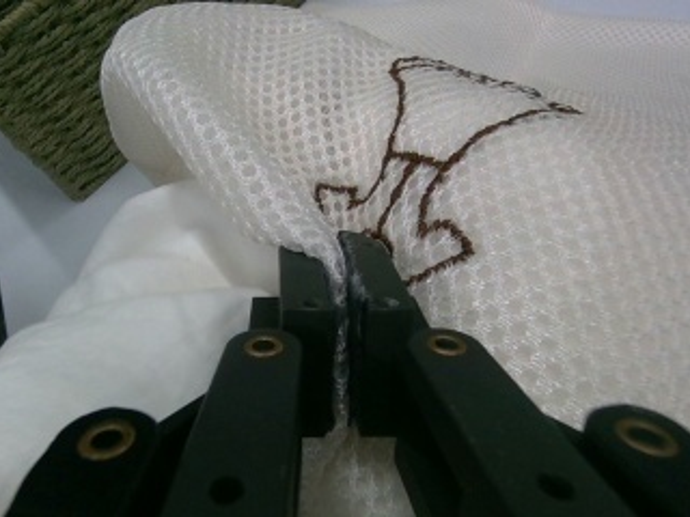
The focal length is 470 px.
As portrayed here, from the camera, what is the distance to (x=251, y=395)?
0.061 metres

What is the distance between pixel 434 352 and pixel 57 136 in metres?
0.308

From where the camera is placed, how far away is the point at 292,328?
0.078 metres

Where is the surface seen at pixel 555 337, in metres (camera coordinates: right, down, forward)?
(0.049, 0.018, 0.114)

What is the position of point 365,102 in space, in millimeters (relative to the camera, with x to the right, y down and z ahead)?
(6, -50, 151)

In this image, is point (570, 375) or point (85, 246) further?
point (85, 246)

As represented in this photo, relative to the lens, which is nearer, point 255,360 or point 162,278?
point 255,360

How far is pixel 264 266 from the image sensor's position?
106 mm

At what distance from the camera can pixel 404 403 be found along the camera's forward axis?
7.7cm

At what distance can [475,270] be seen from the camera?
0.119 meters

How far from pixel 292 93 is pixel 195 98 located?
0.137ft

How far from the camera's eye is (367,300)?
0.264 feet

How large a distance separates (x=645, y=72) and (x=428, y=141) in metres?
0.219

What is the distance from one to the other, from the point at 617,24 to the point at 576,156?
21.9cm

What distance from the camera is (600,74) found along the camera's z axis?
29.3 centimetres

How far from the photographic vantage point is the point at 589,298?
12.1 centimetres

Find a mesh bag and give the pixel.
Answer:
(533, 216)

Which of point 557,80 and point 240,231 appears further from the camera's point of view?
point 557,80
